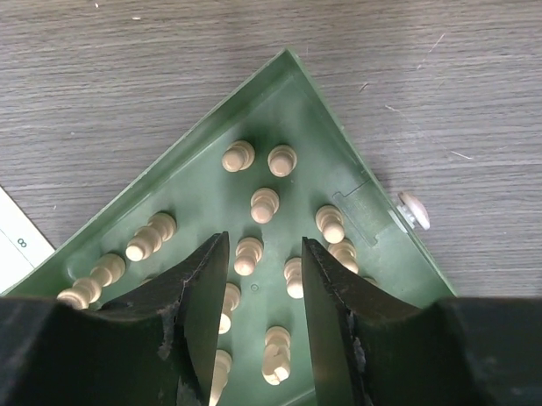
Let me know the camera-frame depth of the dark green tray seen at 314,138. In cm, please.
Around 18.9 cm
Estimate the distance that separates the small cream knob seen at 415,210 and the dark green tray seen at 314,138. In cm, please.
Around 6.6 cm
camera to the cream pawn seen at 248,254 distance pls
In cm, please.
Around 19.1 cm
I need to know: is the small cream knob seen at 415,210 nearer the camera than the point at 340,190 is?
Yes
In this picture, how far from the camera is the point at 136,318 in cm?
Around 5.6 cm
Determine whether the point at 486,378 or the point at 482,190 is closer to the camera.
The point at 486,378
